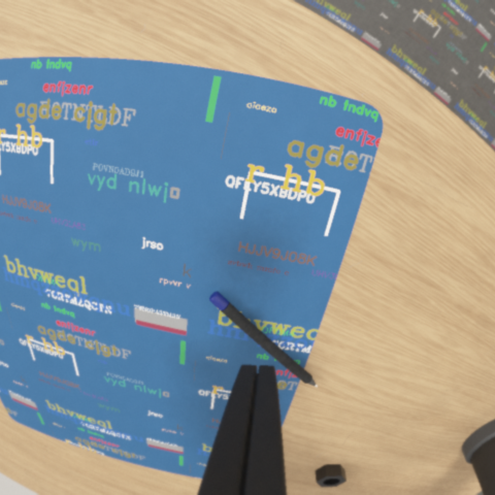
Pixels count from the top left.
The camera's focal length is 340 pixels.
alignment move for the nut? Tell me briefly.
Move 5.7 cm right and 27.8 cm down to align with the nut.
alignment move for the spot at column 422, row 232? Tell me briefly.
Move 10.0 cm right and 1.3 cm up to align with the spot at column 422, row 232.
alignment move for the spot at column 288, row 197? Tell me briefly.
Move 1.1 cm right and 3.6 cm up to align with the spot at column 288, row 197.
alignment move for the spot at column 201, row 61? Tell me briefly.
Move 3.8 cm left and 11.8 cm up to align with the spot at column 201, row 61.
